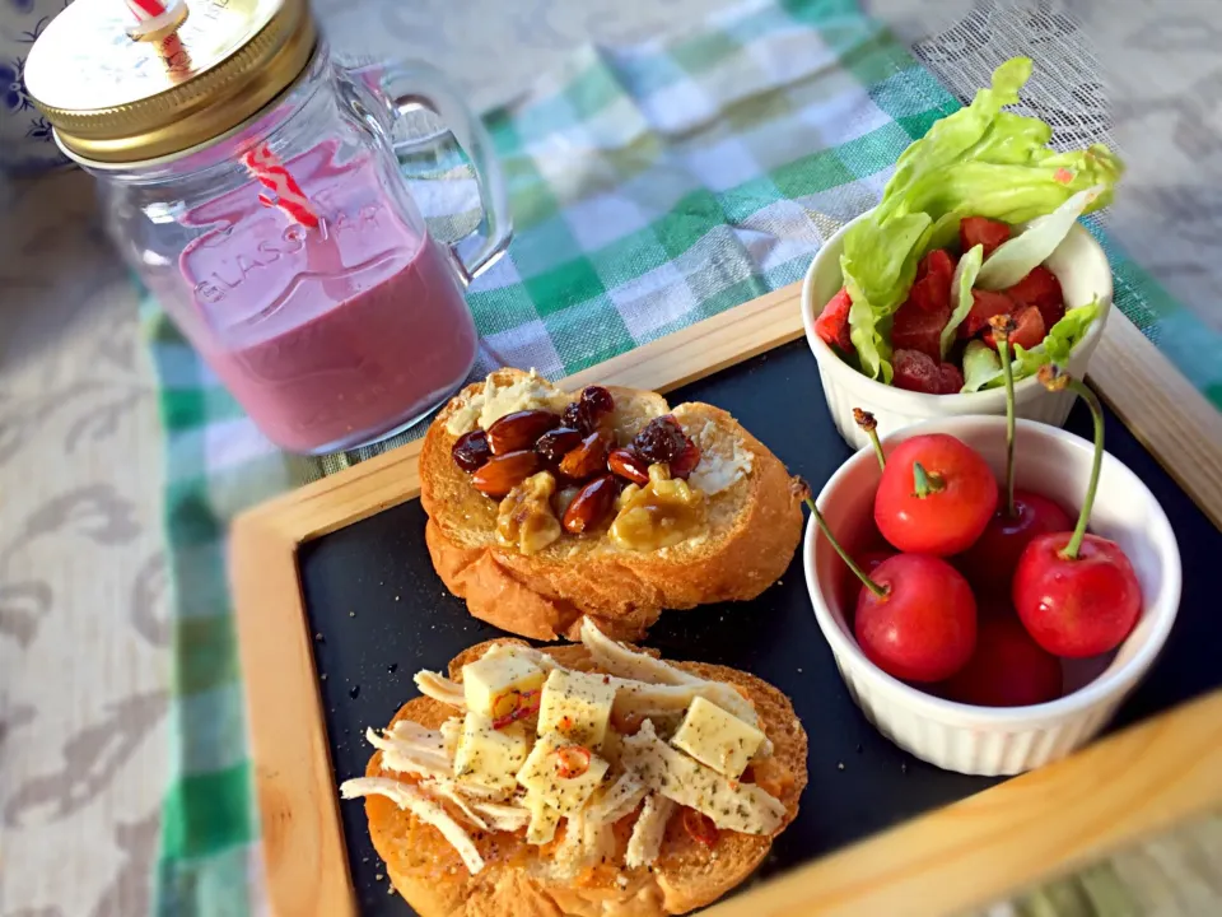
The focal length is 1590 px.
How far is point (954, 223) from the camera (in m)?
0.381
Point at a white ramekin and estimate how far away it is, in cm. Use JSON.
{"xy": [1088, 676], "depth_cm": 32.3}
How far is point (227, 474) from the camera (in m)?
0.472
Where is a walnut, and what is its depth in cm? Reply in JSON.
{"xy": [658, 512], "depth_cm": 36.3}
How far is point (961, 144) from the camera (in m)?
0.381
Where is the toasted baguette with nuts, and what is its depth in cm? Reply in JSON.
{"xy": [611, 545], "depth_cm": 36.5}
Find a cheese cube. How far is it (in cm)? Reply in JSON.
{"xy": [717, 738], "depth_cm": 31.9}
